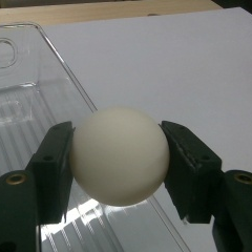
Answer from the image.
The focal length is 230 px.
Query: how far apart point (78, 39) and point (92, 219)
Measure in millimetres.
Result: 257 millimetres.
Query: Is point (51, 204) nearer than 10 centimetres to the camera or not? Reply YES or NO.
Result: YES.
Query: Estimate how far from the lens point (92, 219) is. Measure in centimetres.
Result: 18.1 centimetres.
